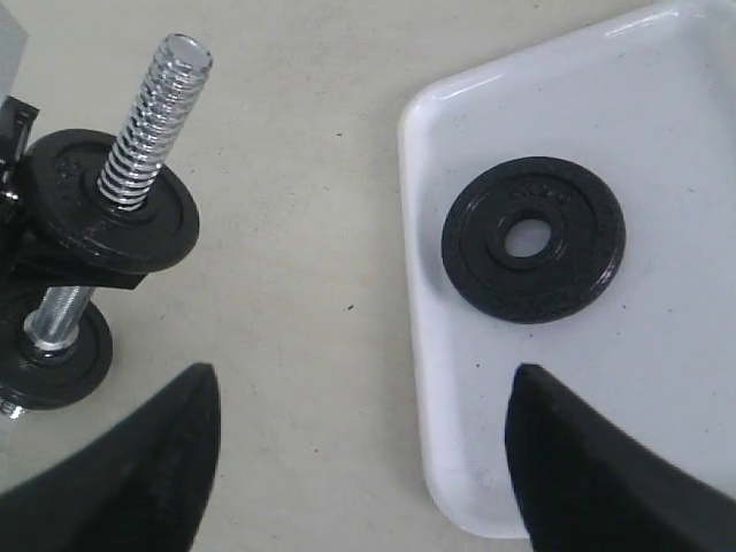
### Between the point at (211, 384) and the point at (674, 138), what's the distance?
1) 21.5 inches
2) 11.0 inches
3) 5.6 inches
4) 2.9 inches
2) 11.0 inches

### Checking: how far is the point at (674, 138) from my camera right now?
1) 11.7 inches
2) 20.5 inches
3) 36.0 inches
1) 11.7 inches

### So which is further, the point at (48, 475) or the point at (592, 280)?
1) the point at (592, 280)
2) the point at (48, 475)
1) the point at (592, 280)

